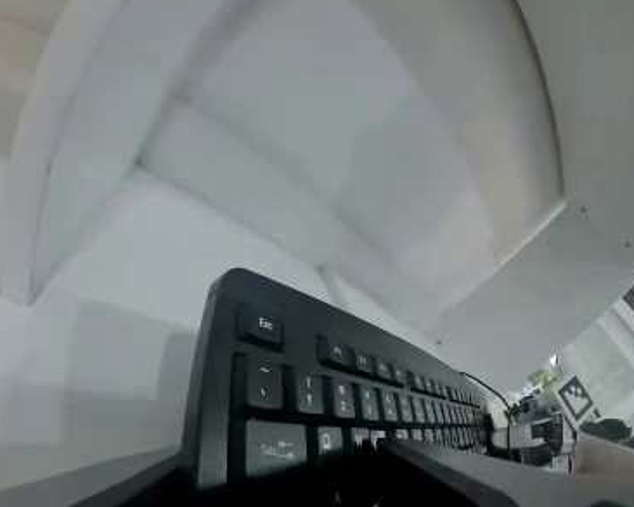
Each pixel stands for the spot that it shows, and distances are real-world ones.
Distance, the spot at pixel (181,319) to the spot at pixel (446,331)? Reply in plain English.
The distance separating the spot at pixel (181,319) and the spot at pixel (446,331) is roughly 62.6 cm.
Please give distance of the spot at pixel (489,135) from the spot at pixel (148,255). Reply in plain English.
Between the spot at pixel (489,135) and the spot at pixel (148,255), the distance is 49.4 cm.
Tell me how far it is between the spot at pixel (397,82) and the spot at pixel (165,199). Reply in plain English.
The real-world distance between the spot at pixel (397,82) and the spot at pixel (165,199) is approximately 30.5 cm.
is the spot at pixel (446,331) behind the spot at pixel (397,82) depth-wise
Yes
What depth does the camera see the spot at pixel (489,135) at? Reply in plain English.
The spot at pixel (489,135) lies at roughly 38.9 cm from the camera.
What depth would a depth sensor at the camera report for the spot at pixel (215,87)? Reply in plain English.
The spot at pixel (215,87) appears at a camera distance of 25.3 cm.
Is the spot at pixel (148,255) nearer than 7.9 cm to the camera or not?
No
